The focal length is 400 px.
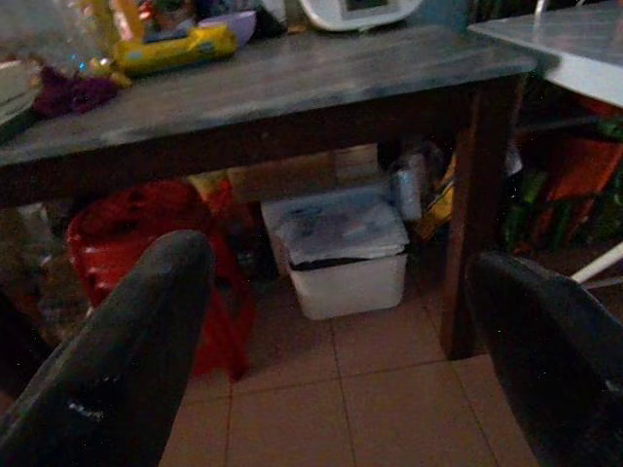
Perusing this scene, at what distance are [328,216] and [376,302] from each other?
0.883 feet

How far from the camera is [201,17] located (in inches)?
37.79

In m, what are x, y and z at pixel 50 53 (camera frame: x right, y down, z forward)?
(-0.654, -0.445, 0.965)

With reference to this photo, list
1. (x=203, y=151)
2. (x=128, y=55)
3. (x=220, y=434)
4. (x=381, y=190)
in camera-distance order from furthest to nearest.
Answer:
(x=381, y=190) > (x=220, y=434) > (x=128, y=55) > (x=203, y=151)

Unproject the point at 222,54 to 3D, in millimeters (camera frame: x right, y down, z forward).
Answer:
(-186, -361, 789)

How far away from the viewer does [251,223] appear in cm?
118.3

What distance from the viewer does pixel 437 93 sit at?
540 millimetres

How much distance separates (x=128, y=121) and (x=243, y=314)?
61.9 centimetres

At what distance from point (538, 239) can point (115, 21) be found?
47.71 inches

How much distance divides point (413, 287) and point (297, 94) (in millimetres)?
778

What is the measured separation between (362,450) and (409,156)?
75.3cm

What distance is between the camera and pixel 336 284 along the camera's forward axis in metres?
1.016

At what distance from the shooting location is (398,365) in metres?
0.965

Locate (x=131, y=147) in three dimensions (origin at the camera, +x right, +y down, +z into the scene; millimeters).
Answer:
(-253, -119, 540)

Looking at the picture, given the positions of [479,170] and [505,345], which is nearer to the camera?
[505,345]

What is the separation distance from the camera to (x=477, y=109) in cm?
55.9

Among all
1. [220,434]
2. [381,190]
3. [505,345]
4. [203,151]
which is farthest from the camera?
[381,190]

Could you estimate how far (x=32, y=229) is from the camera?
3.514 feet

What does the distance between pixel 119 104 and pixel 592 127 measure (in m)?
1.054

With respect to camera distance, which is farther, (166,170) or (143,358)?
(166,170)

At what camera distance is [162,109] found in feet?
1.859

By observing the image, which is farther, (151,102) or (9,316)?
(9,316)

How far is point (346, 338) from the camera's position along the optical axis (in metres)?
1.045
